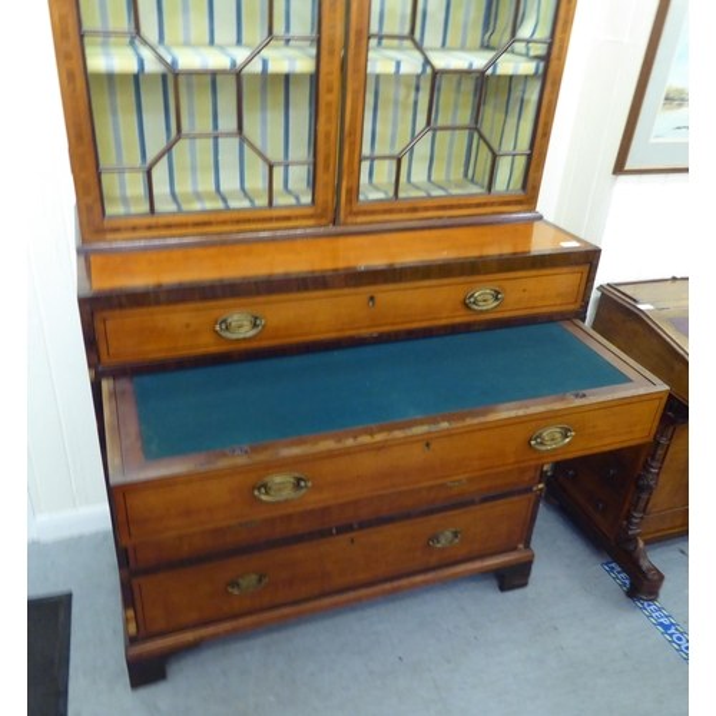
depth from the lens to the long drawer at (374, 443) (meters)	1.72
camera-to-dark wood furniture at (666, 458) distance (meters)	2.31
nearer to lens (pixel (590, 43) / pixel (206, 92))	pixel (206, 92)
